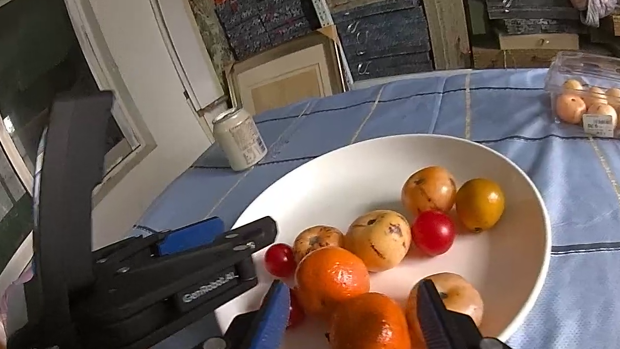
Input: Is the red fruit at (x=432, y=228) less than 1cm wide?
Output: no
Input: Holding the camera still, in which sideways direction must the small yellow fruit at (x=479, y=199) be moved to be centred in the image?
Output: left
Input: Does the red fruit at (x=432, y=228) need to be pushed right or left to be horizontally centred in the photo?
Output: left
